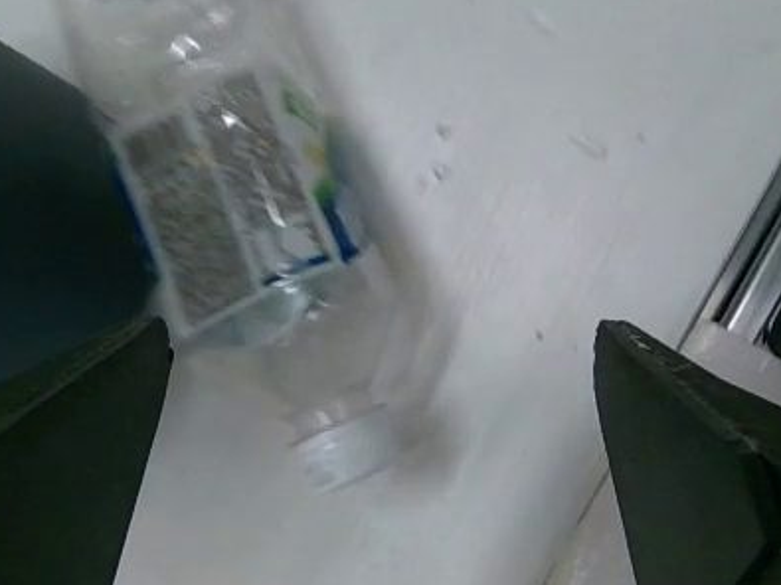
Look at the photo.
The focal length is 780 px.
<question>Would a 0.7 centimetres slot accommodate the white cap widthwise? Return a boolean.</question>
<answer>False</answer>
<question>The white cap — how long is it (centimeters)? Just the number.</question>
<answer>3.0</answer>
<question>Estimate the distance from the camera to the white cap. [centimeters] Just the number.</question>
<answer>23.2</answer>
